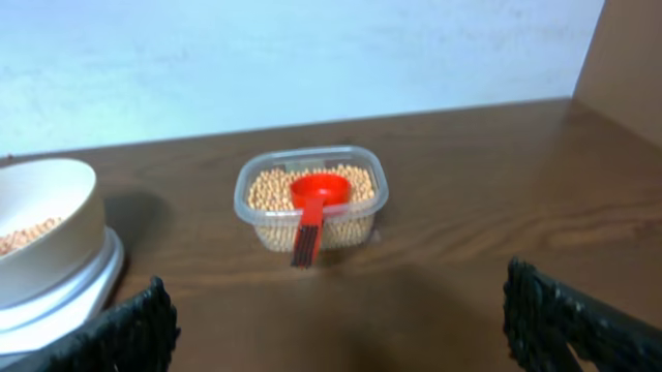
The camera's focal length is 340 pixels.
(1) Should the TCP slide left or right to align with the scale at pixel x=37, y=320?
(A) right (B) left
Solution: (B)
(2) How far must I translate sideways so my jaws align with the red scoop (cm)?
Solution: Left 0.5 cm
(3) What advance is still needed to bring the fingertips level with the red scoop?
(A) 14.1 cm (B) 105.3 cm (C) 53.8 cm (D) 27.5 cm
Solution: (D)
